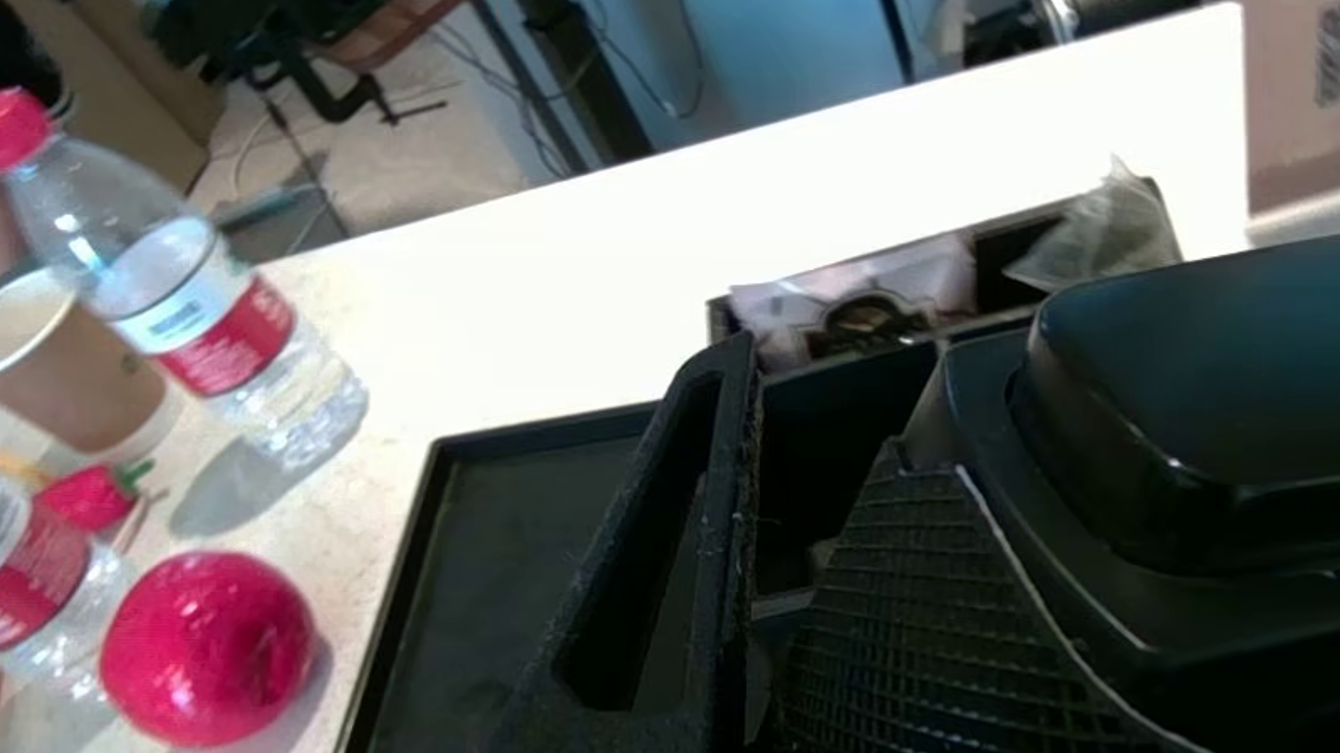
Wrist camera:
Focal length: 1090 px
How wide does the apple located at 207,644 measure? Roughly 7.8 centimetres.
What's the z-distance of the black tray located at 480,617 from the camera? 46.8 centimetres or so.
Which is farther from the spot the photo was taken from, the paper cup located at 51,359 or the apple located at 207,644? Farther: the paper cup
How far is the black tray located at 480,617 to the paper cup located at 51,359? I get 29.8 centimetres.
